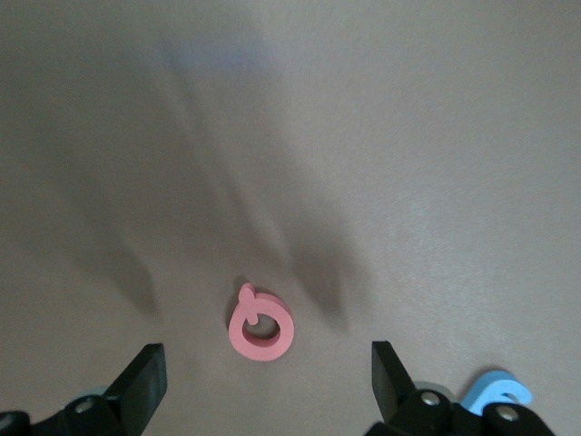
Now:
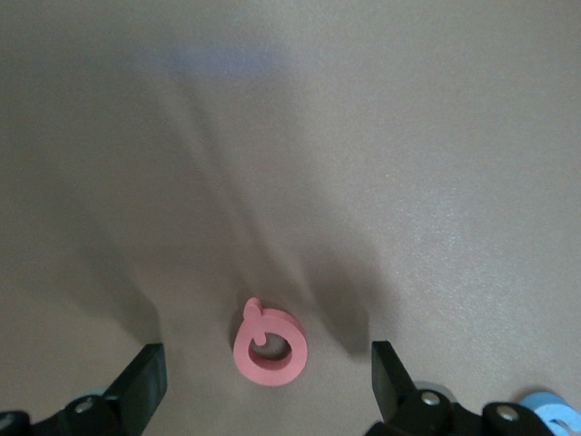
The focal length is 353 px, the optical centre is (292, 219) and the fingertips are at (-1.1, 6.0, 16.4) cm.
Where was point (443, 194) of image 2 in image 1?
[414, 194]
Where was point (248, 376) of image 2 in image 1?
[241, 352]
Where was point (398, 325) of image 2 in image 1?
[375, 310]
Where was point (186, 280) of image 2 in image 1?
[187, 265]
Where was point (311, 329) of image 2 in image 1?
[298, 311]
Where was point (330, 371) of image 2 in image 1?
[314, 349]
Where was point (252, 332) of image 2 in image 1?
[246, 313]
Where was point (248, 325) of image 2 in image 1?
[242, 307]
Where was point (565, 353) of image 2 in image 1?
[517, 337]
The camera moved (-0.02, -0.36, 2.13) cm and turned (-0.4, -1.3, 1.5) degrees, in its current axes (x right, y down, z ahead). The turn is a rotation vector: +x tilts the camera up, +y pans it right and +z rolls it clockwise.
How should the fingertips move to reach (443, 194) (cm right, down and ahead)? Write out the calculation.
Match in image 1: (414, 194)
Lens distortion: small
With the camera's turn undone = (414, 194) rotated by (0.4, 1.3, -1.5) degrees = (422, 188)
Parallax in x = 422 - 443 = -21 px
Pixels from centre = 422 - 292 = 130 px
Depth = (focal length · move right - pixels from centre · move ahead) / parallax = (353 · (-0.02) - 130 · 2.13) / (-21) = (-7.06 - 276.9) / (-21) = -283.96 / (-21) = 13.5 cm
Right of the camera = (x - centre x) · depth / focal length = (443 - 292) · 13.5 / 353 = 5.8 cm
Down from the camera = (y - centre y) · depth / focal length = (194 - 219) · 13.5 / 353 = -1.0 cm
From the fingertips = (right, down, depth) - fingertips = (5.8, -1.0, 13.5) - (-1.1, 6.0, 16.4) = (6.9, -7.0, -2.9) cm
Is that point where the fingertips would close? no
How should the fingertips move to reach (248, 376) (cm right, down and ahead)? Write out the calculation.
Match in image 1: (241, 352)
Lens distortion: small
With the camera's turn undone = (241, 352) rotated by (0.4, 1.3, -1.5) degrees = (253, 350)
Parallax in y = 350 - 376 = -26 px
Pixels from centre = 350 - 219 = 131 px
Depth = (focal length · move down - pixels from centre · move ahead) / parallax = (353 · (-0.36) - 131 · 2.13) / (-26) = (-127.08 - 279.03) / (-26) = -406.11 / (-26) = 15.6 cm
Right of the camera = (x - centre x) · depth / focal length = (248 - 292) · 15.6 / 353 = -1.9 cm
Down from the camera = (y - centre y) · depth / focal length = (376 - 219) · 15.6 / 353 = 6.9 cm
From the fingertips = (right, down, depth) - fingertips = (-1.9, 6.9, 15.6) - (-1.1, 6.0, 16.4) = (-0.8, 0.9, -0.8) cm
Is that point where the fingertips would close? yes
